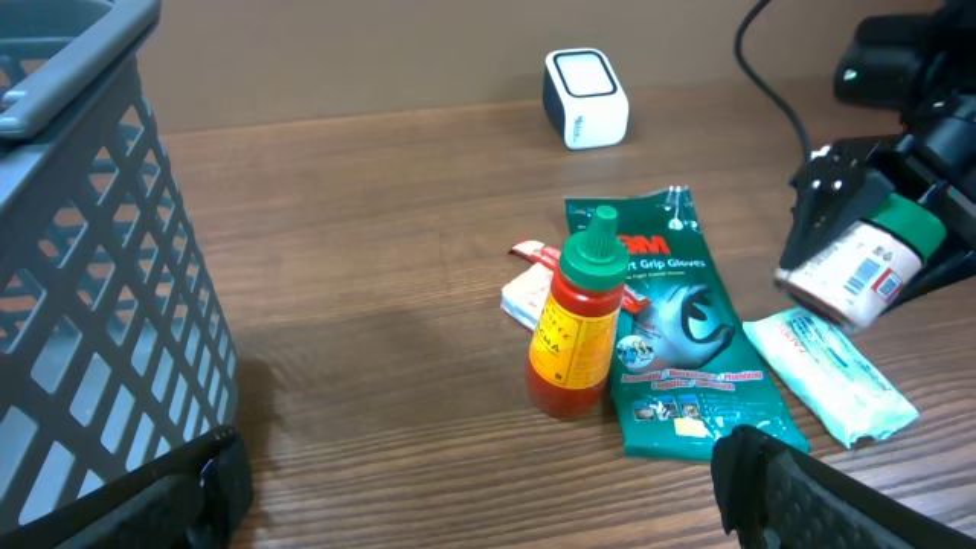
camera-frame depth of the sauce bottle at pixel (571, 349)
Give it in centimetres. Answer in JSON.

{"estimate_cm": 32.6}

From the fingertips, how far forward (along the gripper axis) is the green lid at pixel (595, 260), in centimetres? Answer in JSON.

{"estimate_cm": 19.1}

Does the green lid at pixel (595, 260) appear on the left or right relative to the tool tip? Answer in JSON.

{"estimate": "right"}

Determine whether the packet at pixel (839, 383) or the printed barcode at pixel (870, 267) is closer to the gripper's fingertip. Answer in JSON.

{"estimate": "printed barcode"}

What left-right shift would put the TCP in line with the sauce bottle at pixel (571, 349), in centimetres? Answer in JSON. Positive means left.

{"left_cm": -5.3}

